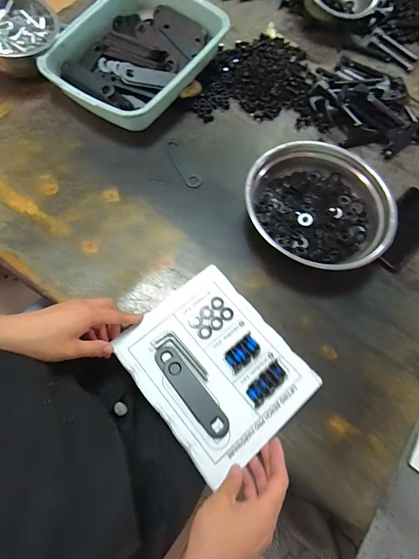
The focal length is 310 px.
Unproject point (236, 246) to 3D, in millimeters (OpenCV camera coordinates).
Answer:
(44, -52, 499)

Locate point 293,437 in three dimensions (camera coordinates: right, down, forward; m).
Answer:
(0.107, 0.202, 0.397)

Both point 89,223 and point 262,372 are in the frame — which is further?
point 89,223

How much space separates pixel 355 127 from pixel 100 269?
0.532 metres

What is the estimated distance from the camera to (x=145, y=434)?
0.439 meters

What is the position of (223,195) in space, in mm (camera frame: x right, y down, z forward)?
(24, -144, 533)

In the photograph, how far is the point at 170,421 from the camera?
39.0 centimetres

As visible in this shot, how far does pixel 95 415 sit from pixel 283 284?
0.307 metres

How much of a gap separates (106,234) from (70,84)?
269 millimetres

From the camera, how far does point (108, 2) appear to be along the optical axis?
59.9cm

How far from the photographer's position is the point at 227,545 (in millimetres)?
282

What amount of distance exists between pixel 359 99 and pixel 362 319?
0.424m

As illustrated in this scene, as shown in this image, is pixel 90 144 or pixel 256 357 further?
pixel 90 144

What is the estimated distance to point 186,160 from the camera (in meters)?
0.552

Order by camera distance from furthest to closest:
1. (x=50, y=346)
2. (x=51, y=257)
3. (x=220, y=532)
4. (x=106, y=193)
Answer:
1. (x=106, y=193)
2. (x=51, y=257)
3. (x=50, y=346)
4. (x=220, y=532)

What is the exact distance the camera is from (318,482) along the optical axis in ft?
1.245

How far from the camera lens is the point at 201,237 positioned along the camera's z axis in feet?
1.655

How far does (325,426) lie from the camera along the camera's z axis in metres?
0.404

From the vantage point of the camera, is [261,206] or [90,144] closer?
[261,206]

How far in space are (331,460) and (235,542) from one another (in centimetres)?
16.7

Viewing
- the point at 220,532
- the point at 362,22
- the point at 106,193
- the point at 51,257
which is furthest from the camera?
the point at 362,22

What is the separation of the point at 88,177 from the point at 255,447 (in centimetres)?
48.1

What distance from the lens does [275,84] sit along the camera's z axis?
0.618 metres
